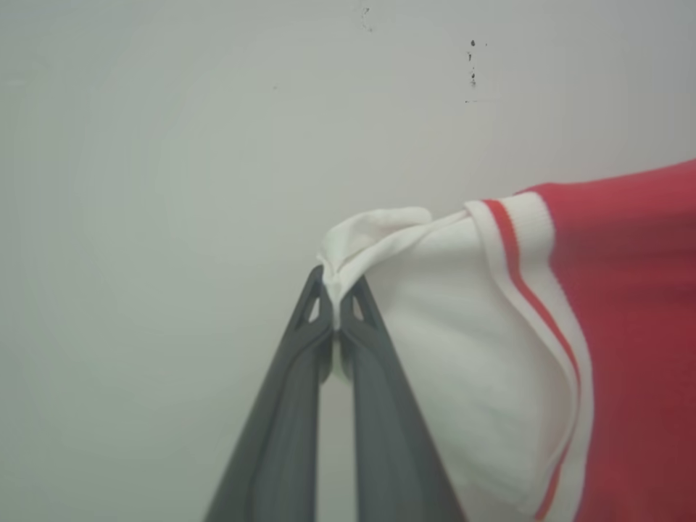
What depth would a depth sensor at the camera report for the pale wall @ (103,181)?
0.277 m
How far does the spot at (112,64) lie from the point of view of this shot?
0.271 m
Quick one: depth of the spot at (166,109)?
0.278 m
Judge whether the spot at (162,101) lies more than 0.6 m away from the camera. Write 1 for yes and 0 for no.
0
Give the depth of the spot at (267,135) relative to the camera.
0.286 m
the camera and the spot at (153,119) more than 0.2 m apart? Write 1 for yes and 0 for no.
1
